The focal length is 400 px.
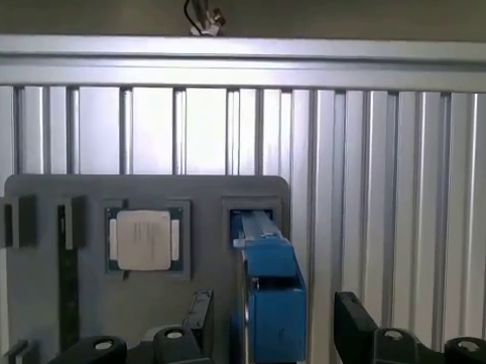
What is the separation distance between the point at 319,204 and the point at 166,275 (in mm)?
123

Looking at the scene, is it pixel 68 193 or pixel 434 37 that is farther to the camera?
pixel 434 37

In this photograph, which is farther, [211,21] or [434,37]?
[434,37]

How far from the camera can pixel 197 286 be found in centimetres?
29.2

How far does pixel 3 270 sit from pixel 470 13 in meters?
1.27

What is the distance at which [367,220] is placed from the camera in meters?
0.30

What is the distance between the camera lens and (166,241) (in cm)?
27.6

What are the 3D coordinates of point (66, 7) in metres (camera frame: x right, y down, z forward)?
(-0.488, -0.482, 1.084)

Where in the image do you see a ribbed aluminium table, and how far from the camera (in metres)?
(426,193), 0.299 metres

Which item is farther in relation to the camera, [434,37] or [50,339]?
[434,37]

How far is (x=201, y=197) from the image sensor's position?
0.29 meters

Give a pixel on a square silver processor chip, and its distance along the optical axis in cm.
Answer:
(148, 240), 27.5 cm

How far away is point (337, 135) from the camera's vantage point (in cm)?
29.7

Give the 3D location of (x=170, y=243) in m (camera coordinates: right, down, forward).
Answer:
(-0.051, 0.043, 0.276)

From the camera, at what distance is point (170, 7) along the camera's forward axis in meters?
1.09

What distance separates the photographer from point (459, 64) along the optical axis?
0.969ft

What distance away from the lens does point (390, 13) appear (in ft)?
3.60

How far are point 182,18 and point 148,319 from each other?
0.97 meters

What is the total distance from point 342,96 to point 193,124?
4.44 inches
